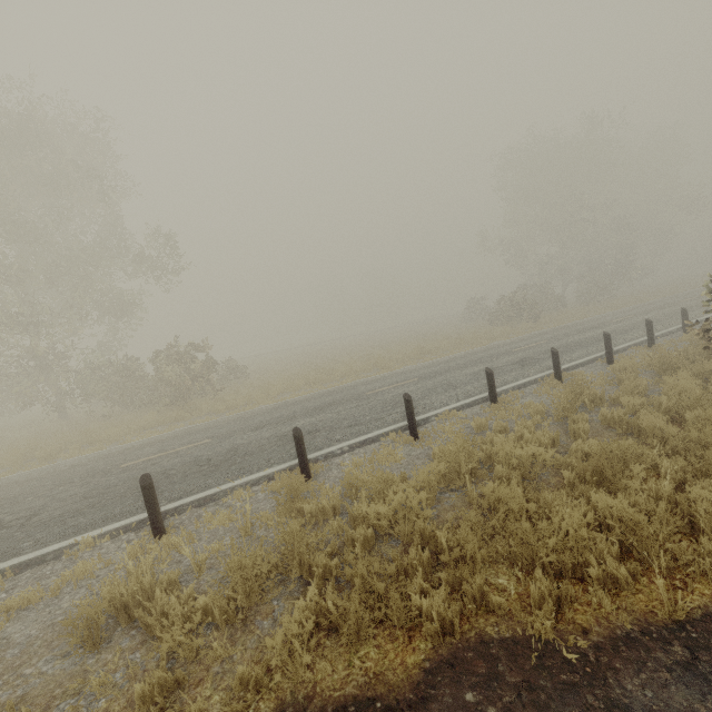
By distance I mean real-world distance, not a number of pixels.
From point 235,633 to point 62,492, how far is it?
7.04 m

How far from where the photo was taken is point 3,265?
56.3ft

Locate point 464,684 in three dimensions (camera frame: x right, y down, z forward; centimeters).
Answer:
(89, 270, 292)

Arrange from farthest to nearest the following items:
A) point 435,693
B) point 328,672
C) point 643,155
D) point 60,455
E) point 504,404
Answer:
1. point 643,155
2. point 60,455
3. point 504,404
4. point 328,672
5. point 435,693

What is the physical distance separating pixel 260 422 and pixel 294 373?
11.6 meters

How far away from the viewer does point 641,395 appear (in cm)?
775

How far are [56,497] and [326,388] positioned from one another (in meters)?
10.0

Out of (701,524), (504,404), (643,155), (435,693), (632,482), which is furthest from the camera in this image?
(643,155)

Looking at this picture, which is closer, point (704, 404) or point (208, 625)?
point (208, 625)

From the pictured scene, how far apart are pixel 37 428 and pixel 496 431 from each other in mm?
24012

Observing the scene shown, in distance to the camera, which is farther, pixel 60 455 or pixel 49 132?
pixel 49 132

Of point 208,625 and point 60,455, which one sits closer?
point 208,625

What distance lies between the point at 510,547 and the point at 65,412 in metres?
26.0

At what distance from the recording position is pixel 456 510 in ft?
16.7

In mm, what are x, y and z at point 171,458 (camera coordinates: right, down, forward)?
(-4715, 2635, 9117)

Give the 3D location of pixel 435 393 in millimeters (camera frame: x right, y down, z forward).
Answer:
(2437, 1142, 10906)

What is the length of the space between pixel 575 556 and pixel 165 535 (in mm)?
5780

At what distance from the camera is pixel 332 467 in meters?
7.29

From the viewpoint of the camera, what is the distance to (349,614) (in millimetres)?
3410

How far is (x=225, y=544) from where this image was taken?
17.2ft

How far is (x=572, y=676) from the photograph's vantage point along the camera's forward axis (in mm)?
2826

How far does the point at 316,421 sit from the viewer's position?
10156mm

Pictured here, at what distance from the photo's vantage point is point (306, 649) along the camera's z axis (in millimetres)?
3477
